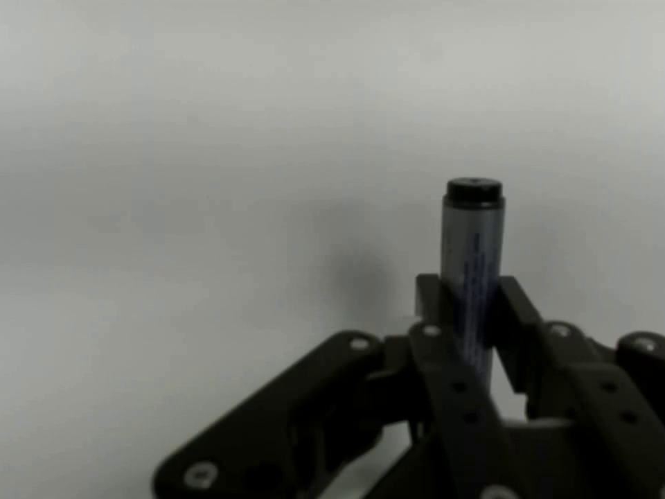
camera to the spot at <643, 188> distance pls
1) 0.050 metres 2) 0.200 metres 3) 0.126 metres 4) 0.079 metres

2) 0.200 metres

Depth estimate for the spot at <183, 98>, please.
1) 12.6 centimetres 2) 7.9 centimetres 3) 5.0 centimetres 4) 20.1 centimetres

4) 20.1 centimetres

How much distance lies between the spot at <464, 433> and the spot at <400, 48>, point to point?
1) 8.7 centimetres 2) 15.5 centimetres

2) 15.5 centimetres

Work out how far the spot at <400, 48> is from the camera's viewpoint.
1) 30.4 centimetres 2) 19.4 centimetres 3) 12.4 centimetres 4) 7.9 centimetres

2) 19.4 centimetres

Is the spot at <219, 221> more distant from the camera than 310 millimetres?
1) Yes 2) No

2) No

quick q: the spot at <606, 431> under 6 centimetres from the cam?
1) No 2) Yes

1) No

